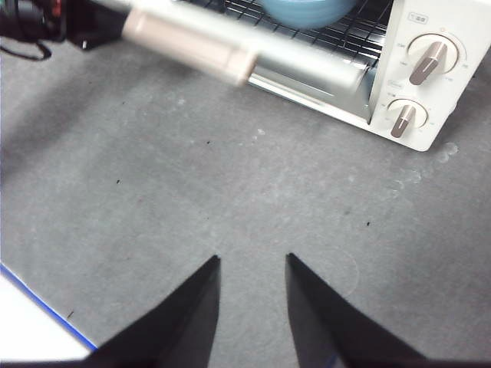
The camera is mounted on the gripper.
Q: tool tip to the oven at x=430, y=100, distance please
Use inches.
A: 10.1 inches
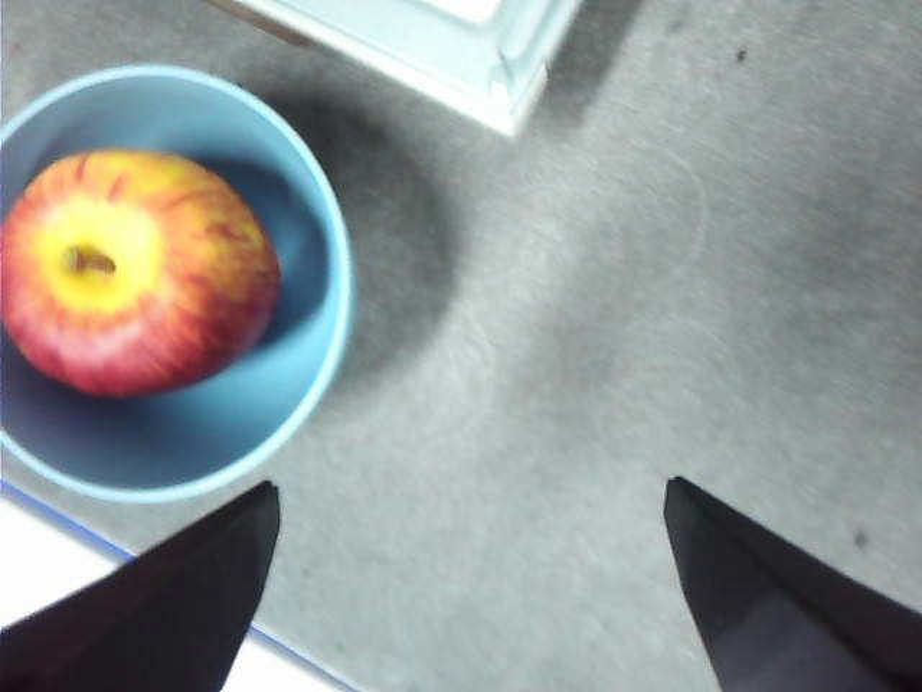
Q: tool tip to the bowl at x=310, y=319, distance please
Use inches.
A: 5.0 inches
